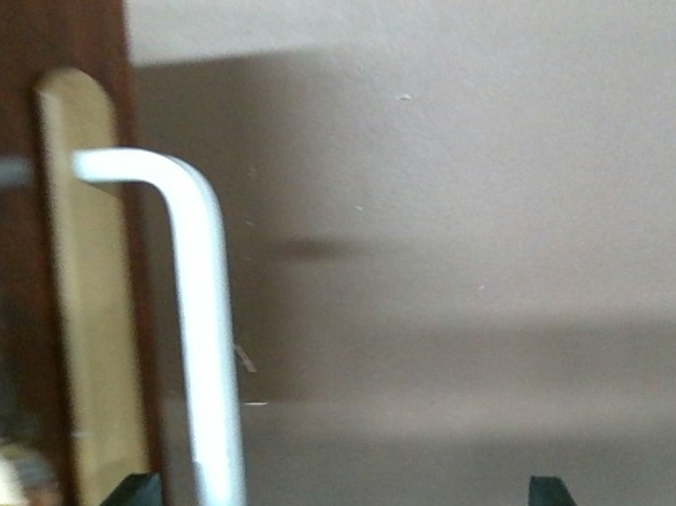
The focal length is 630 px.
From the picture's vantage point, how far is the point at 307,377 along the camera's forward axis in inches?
12.29

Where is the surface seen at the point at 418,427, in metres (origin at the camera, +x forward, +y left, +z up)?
(0.304, -0.040, -0.086)

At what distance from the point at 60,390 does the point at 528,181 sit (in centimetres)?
21.1

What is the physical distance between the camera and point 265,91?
302 millimetres

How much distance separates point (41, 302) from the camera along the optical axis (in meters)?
0.150

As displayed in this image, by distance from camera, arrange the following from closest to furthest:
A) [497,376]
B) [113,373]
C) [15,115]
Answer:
[15,115] → [113,373] → [497,376]

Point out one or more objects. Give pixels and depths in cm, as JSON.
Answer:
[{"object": "handle bar", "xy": [213, 394], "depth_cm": 16.2}]

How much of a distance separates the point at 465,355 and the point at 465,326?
0.014 meters

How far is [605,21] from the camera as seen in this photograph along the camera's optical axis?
268 millimetres

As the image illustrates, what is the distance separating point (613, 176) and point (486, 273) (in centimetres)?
7.2

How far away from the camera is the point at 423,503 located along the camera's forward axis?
0.307 m

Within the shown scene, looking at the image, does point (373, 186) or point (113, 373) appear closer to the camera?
point (113, 373)

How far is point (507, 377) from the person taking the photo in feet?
0.960

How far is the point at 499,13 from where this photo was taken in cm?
27.7

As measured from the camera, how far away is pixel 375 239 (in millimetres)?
299

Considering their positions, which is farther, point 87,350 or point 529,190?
point 529,190

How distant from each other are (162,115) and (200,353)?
185 millimetres

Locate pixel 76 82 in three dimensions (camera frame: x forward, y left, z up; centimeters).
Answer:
(16.5, 6.7, 4.4)
